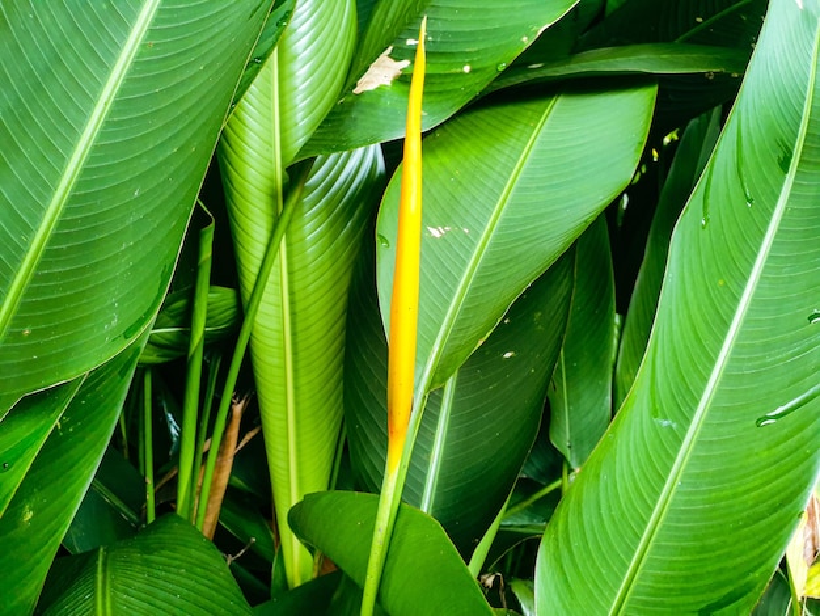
What depth would a depth sensor at the camera report for the broad banana-like leaf @ (507, 209)?
about 71.7 cm
between point (790, 20) and the green leaf @ (301, 321) which is further from camera
the green leaf @ (301, 321)
Based on this photo, what's the distance between the broad banana-like leaf @ (507, 209) and the green leaf @ (301, 321)?
about 18.0 cm
